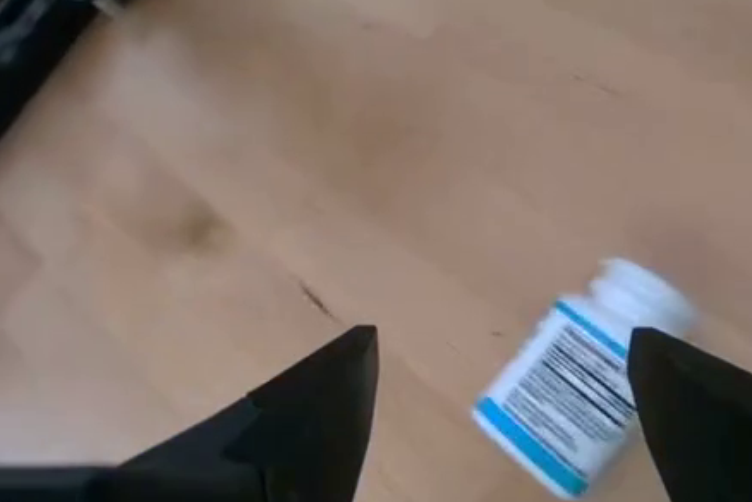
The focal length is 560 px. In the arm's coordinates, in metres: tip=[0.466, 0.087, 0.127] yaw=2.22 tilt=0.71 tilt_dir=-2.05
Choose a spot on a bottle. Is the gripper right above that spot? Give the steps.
Bottle: at (553, 410)
Where the gripper would land: (587, 376)
Error right in the picture ≈ -0.013 m
Error up in the picture ≈ -0.013 m
Picture right, in the arm's axes = (cos(yaw), sin(yaw)) = (cos(2.22), sin(2.22)) = (-0.605, 0.797)
Picture up, in the arm's axes = (-sin(yaw), cos(yaw)) = (-0.797, -0.605)
Move = error right × picture right + error up × picture up = -0.013 × (-0.605, 0.797) + (-0.013) × (-0.797, -0.605) = (0.018, -0.002) m
Goal = tip + move = (0.466, 0.087) + (0.018, -0.002) = (0.484, 0.085) m
Distance to move = √(0.018² + (-0.002)²) = 0.018 m
Lined up (within 0.02 m)? 0.018 < 0.02, so yes
